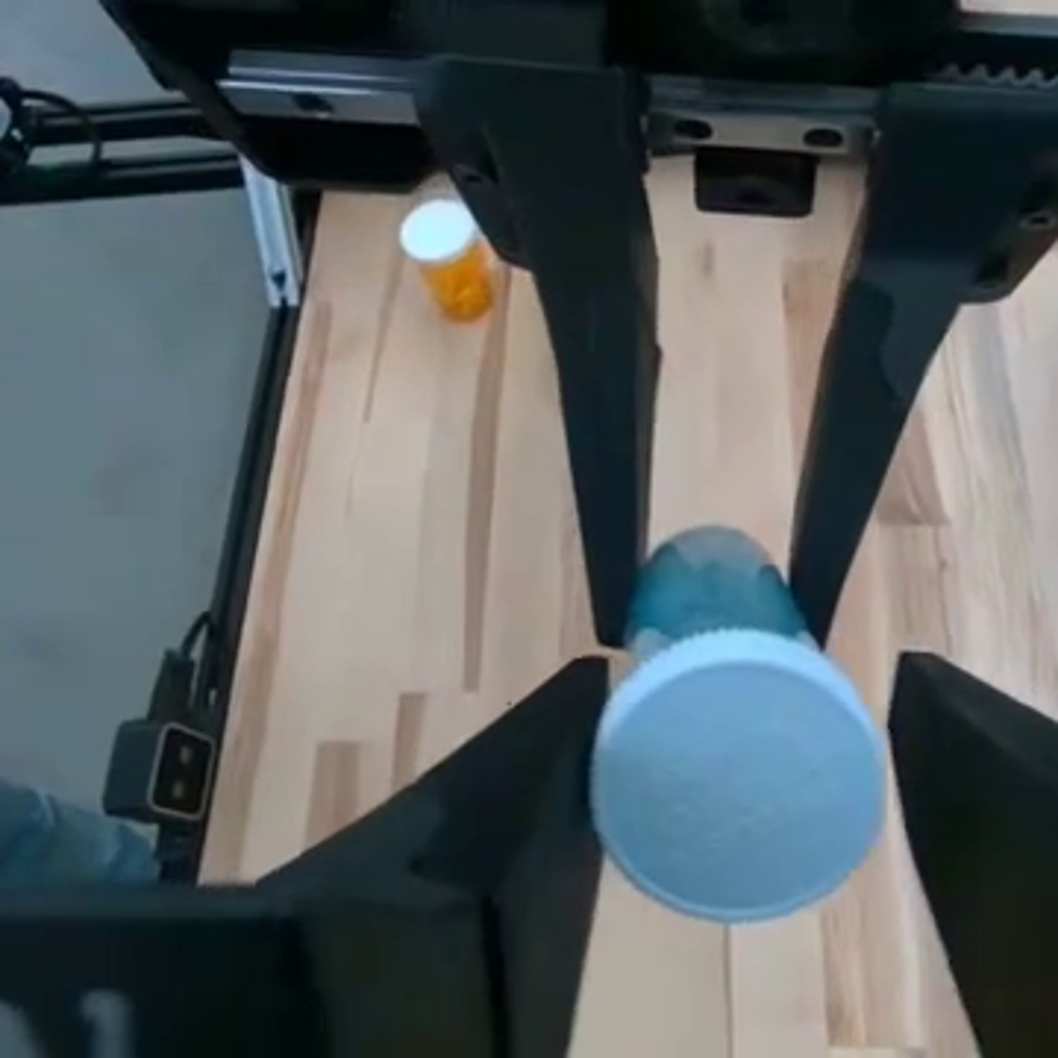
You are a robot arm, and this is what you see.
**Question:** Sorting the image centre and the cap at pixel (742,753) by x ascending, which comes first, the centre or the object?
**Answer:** the centre

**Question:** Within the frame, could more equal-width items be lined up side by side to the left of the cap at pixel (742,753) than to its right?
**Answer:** yes

